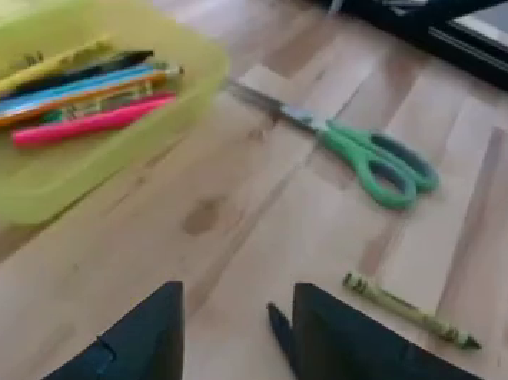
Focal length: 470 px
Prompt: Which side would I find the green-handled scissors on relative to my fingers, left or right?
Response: Right

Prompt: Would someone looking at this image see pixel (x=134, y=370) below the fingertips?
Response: Yes

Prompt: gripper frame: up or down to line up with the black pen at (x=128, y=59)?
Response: Up

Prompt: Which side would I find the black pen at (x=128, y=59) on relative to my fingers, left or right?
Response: Left

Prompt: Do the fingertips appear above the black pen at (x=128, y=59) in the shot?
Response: No

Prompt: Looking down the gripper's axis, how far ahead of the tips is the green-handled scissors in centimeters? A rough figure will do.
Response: Around 28 centimeters

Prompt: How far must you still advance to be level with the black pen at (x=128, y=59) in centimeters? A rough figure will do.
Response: Around 31 centimeters

